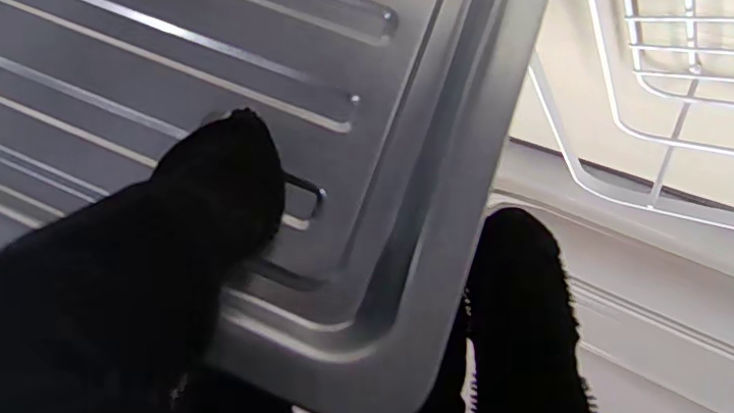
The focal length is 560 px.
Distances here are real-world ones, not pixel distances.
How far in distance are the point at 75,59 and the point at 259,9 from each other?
0.149 feet

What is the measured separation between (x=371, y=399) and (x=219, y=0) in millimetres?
95

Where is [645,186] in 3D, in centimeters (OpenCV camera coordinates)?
(24.8, -2.1, 56.5)

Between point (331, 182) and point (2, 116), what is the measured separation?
76 millimetres

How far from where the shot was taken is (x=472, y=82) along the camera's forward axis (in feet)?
0.41

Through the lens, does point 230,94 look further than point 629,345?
No

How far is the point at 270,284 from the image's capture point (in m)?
0.11

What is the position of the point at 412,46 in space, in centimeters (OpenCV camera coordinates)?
(1.0, -3.8, 13.3)

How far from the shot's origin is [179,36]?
0.12m

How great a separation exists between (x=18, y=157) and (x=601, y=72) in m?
0.43

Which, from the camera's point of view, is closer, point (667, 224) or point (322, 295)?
point (322, 295)

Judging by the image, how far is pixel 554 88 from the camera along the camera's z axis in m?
0.49

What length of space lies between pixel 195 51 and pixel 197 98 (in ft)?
0.04

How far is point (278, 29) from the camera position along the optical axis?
129mm

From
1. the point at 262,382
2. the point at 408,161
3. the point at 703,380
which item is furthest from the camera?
the point at 703,380

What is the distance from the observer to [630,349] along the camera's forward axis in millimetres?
535

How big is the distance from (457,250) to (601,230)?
1.617ft

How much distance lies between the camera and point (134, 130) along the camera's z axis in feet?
0.38

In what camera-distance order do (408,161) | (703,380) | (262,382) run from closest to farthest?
(262,382) < (408,161) < (703,380)

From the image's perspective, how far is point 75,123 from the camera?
0.11 m

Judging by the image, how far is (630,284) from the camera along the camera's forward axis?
55.2 cm

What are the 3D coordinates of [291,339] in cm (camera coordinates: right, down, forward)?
(-1.5, 2.5, 10.7)

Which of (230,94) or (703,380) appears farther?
(703,380)
